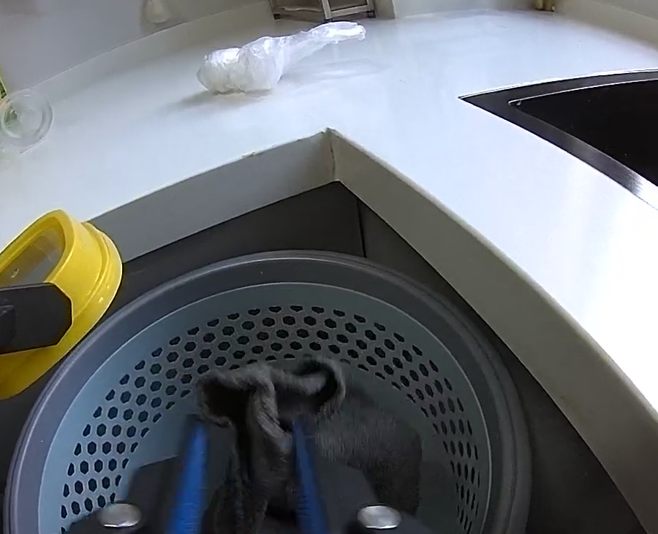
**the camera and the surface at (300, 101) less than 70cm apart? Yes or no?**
Yes.

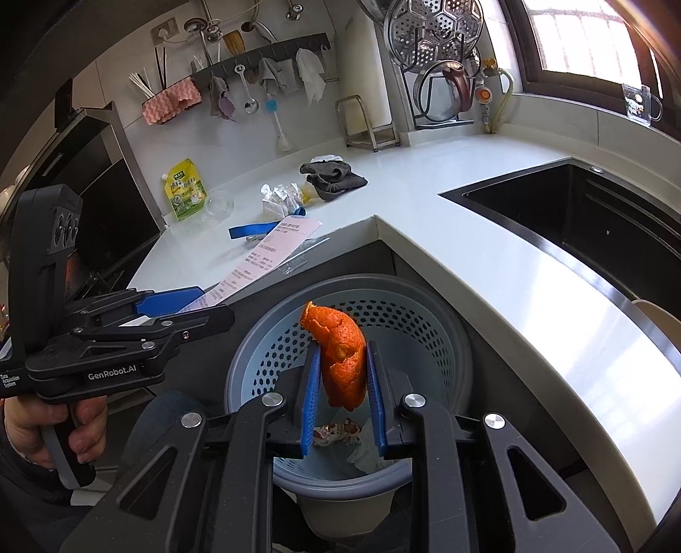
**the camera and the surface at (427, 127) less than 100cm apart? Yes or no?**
Yes.

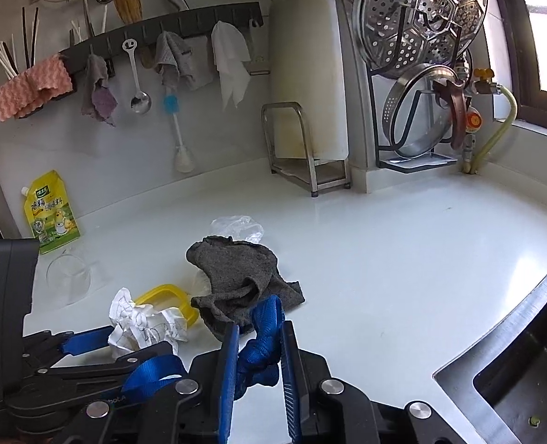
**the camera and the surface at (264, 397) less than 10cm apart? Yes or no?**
No.

